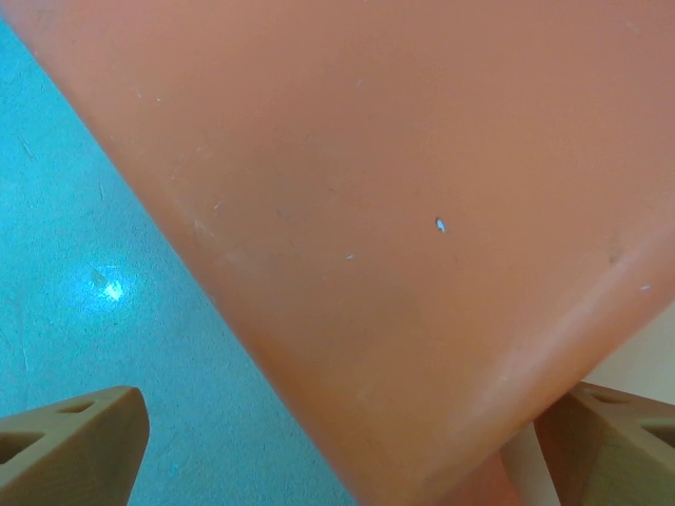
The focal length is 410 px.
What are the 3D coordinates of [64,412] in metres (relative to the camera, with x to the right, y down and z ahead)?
(-0.051, 0.031, 0.078)

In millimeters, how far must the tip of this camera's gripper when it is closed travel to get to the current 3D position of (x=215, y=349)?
82

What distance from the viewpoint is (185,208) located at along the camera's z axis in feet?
0.30

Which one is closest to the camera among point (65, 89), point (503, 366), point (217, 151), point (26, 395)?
point (503, 366)

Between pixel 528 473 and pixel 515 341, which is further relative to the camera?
pixel 528 473

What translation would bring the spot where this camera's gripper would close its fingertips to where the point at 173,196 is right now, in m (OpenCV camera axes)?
(-0.037, -0.047, 0.000)

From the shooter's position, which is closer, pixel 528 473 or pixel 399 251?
pixel 399 251

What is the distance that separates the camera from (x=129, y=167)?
10.1cm

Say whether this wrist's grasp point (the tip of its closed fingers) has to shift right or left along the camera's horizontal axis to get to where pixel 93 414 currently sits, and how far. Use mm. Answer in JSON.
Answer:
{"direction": "left", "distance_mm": 46}

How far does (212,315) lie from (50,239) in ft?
0.34

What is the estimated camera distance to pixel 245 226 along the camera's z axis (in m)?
0.09

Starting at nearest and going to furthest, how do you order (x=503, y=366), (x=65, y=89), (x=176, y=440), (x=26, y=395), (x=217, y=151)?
(x=503, y=366)
(x=217, y=151)
(x=65, y=89)
(x=176, y=440)
(x=26, y=395)

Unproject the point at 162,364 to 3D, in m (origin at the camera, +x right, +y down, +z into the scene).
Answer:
(-0.069, 0.046, 0.167)

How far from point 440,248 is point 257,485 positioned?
117 mm

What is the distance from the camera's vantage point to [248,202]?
0.290 ft

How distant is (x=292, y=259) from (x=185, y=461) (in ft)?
0.38

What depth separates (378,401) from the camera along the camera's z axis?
0.247 ft

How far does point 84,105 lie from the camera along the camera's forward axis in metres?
0.11

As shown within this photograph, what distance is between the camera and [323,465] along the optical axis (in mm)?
139

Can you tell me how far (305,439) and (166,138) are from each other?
107 mm

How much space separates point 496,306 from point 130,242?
0.17 metres

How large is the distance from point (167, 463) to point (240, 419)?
0.120 feet

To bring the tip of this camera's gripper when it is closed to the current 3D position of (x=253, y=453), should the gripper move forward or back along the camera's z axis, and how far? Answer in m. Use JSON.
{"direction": "forward", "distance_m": 0.054}

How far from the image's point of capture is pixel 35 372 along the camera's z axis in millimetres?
187

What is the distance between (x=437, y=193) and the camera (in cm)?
7.9

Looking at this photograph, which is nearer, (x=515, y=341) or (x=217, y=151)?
(x=515, y=341)

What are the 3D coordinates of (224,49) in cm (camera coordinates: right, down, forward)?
(-2.6, -4.9, 9.9)
